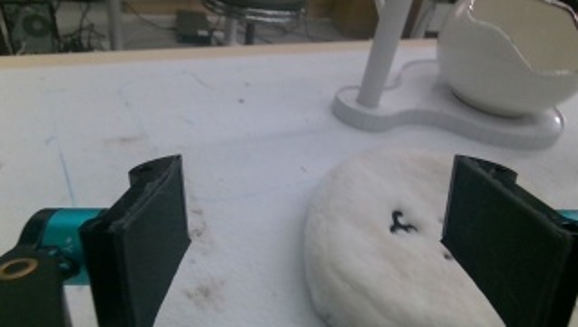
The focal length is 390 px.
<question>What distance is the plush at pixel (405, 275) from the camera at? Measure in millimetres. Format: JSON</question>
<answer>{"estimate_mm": 172}</answer>
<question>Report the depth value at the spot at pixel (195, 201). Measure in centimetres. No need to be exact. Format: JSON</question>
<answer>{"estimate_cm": 23}</answer>
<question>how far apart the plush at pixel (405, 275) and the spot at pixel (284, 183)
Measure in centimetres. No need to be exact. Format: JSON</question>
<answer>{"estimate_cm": 11}</answer>
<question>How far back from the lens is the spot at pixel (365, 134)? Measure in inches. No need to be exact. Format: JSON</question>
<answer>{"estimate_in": 13}</answer>
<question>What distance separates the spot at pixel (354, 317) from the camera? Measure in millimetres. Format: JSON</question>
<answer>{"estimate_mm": 162}</answer>
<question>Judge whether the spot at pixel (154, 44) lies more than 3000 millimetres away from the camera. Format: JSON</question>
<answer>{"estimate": false}</answer>
